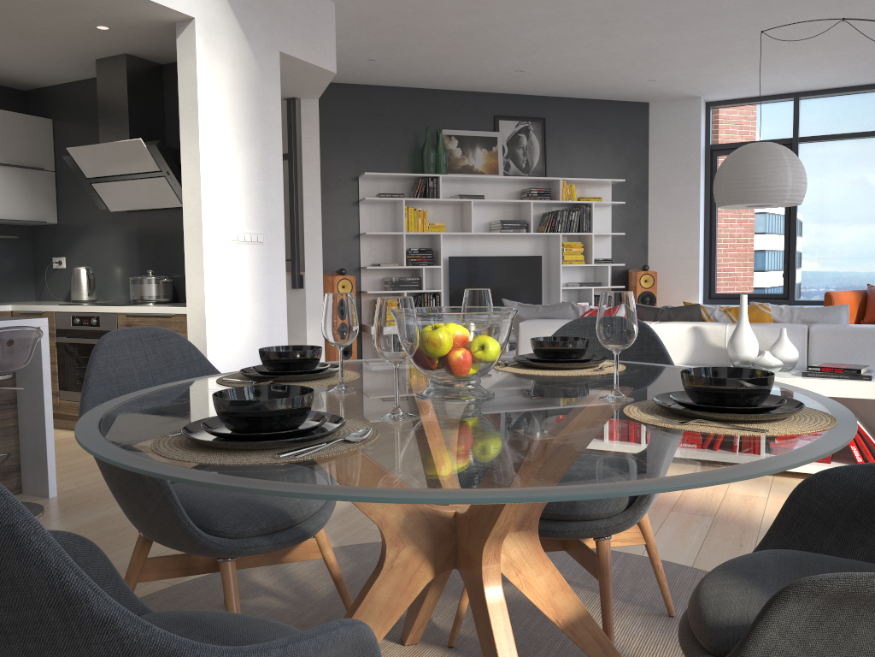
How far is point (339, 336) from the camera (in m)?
1.65
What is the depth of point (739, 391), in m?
1.34
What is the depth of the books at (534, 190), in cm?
841.2
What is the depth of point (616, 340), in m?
1.50
